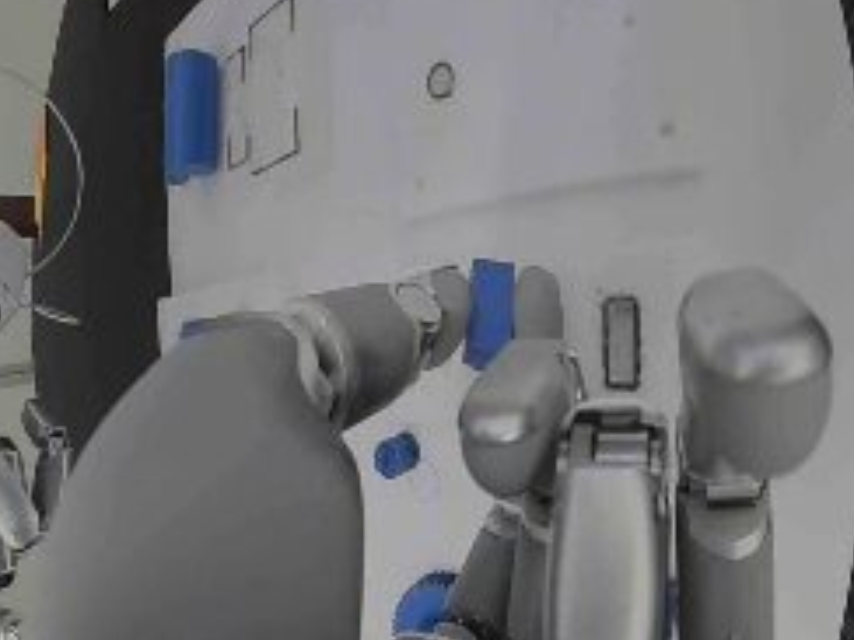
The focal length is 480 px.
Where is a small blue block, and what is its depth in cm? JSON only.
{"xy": [194, 78], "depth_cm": 25.5}
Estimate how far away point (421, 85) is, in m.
0.183
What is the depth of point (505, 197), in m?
0.166
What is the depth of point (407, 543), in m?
0.210
